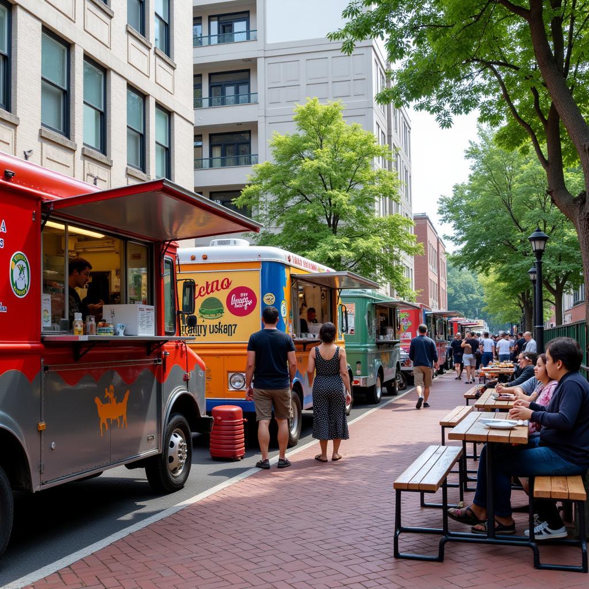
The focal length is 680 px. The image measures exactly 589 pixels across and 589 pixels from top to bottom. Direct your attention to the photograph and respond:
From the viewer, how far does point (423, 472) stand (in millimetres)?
5379

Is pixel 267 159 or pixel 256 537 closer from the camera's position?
pixel 256 537

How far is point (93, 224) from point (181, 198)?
41.0 inches

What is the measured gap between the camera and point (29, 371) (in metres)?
5.12

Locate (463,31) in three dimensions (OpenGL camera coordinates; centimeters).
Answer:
(252, 392, -1018)

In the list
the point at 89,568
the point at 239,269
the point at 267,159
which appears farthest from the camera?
the point at 267,159

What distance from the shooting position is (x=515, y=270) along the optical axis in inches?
1178

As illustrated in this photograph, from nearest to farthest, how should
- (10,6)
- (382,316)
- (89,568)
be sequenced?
(89,568)
(10,6)
(382,316)

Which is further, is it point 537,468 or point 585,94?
point 585,94

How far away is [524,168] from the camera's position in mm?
31609

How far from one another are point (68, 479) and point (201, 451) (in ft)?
15.6

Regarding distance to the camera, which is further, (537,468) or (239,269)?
(239,269)

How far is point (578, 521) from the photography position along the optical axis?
17.1ft

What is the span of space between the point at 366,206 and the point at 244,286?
52.2 feet

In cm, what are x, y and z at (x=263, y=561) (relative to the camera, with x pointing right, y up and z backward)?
(-23, -199, -507)

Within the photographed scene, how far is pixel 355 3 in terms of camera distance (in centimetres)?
1165

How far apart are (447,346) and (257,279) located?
1089 inches

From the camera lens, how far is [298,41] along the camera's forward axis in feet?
127

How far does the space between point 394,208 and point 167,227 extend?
4315 centimetres

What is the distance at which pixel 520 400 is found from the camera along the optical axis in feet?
18.6

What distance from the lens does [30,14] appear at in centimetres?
1312

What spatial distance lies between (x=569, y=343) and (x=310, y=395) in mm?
6794

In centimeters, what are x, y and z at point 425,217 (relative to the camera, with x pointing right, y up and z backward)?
(1425, 839, -7406)
